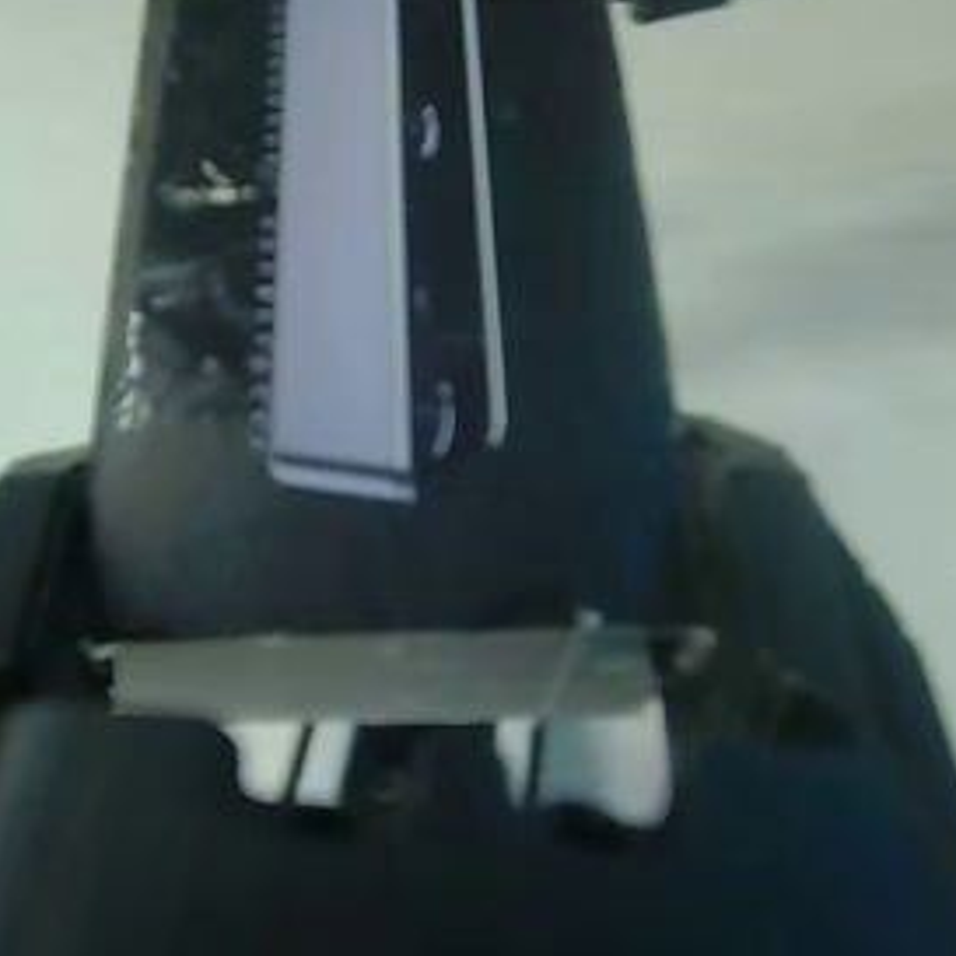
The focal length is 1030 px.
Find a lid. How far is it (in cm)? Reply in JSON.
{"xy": [376, 183], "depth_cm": 10.4}
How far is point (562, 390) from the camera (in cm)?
9.4
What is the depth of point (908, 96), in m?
0.44
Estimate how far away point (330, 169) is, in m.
0.10
